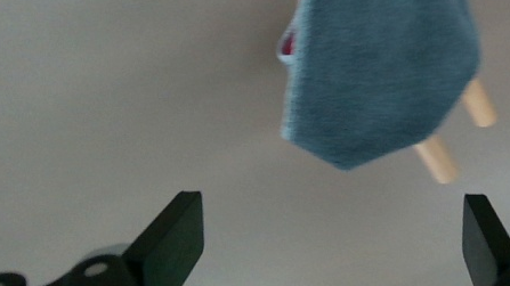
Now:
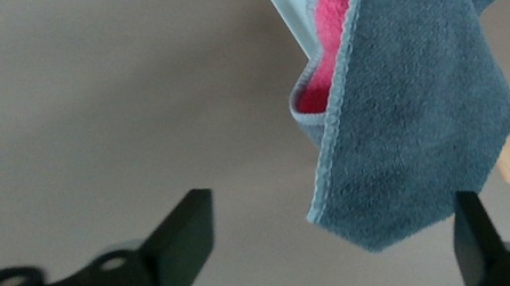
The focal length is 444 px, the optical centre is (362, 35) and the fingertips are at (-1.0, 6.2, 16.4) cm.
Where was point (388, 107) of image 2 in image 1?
[348, 47]
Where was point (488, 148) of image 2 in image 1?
[449, 90]
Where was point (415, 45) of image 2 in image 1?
out of view
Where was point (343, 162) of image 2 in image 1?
[308, 91]
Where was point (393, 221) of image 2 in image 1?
[357, 144]
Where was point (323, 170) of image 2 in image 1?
[291, 96]
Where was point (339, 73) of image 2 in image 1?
[304, 17]
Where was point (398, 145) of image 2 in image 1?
[358, 80]
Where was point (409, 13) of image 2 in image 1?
out of view
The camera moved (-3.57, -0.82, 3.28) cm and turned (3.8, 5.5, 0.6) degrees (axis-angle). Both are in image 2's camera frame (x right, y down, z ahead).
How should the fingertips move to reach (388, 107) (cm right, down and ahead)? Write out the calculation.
Same point in image 1: (348, 47)
Lens distortion: small
With the camera's turn undone = (348, 47) rotated by (-3.8, -5.5, -0.6) degrees = (305, 77)
Disparity in x = 305 − 388 = -83 px
Pixels from centre = 305 − 362 = -57 px
Depth = (focal length × move right − pixels from centre × move ahead) / disparity = (444 × (-3.57) − (-57) × 3.28) / (-83) = (-1585.08 − (-186.96)) / (-83) = -1398.12 / (-83) = 16.8 cm
Right of the camera = (x − centre x) × depth / focal length = (388 − 362) × 16.8 / 444 = 1.0 cm
Down from the camera = (y − centre y) × depth / focal length = (107 − 35) × 16.8 / 444 = 2.7 cm
From the fingertips = (right, down, depth) − fingertips = (1.0, 2.7, 16.8) − (-1.0, 6.2, 16.4) = (2.0, -3.5, 0.4) cm
Between the fingers? no
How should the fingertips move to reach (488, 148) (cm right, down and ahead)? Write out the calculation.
Same point in image 1: (449, 90)
Lens distortion: small
With the camera's turn undone = (449, 90) rotated by (-3.8, -5.5, -0.6) degrees = (407, 119)
Disparity in x = 407 − 488 = -81 px
Pixels from centre = 407 − 362 = 45 px
Depth = (focal length × move right − pixels from centre × move ahead) / disparity = (444 × (-3.57) − 45 × 3.28) / (-81) = (-1585.08 − 147.6) / (-81) = -1732.68 / (-81) = 21.4 cm
Right of the camera = (x − centre x) × depth / focal length = (488 − 362) × 21.4 / 444 = 6.1 cm
Down from the camera = (y − centre y) × depth / focal length = (148 − 35) × 21.4 / 444 = 5.4 cm
From the fingertips = (right, down, depth) − fingertips = (6.1, 5.4, 21.4) − (-1.0, 6.2, 16.4) = (7.1, -0.8, 5.0) cm
Between the fingers? no
